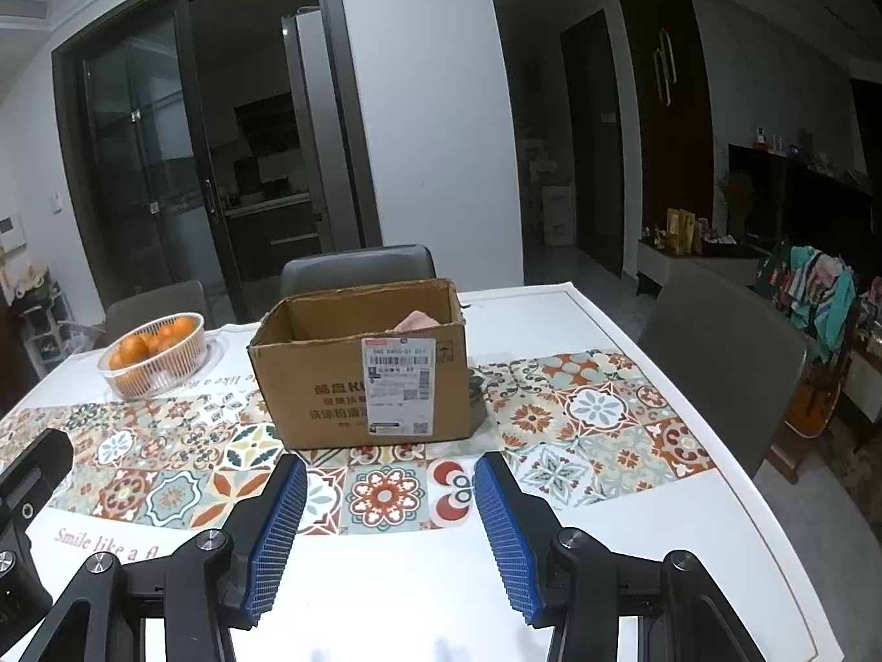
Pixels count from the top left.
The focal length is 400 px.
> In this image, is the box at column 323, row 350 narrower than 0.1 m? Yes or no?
No
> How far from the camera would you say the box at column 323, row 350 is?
Roughly 412 mm
